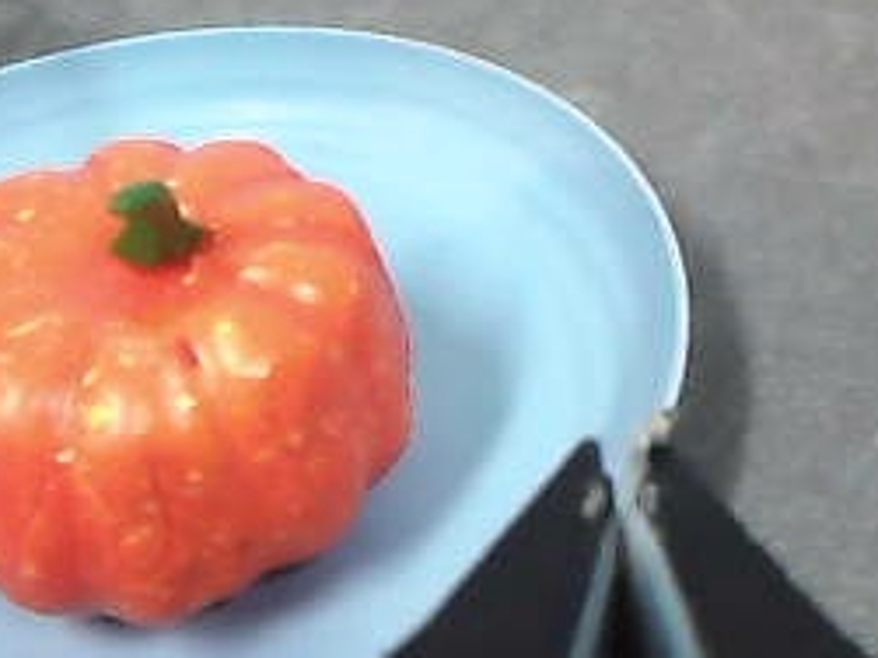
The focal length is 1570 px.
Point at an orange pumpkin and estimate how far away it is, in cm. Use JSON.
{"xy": [155, 348], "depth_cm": 22.9}
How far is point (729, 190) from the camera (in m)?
0.339
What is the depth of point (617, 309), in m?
0.296
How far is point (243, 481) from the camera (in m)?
0.230
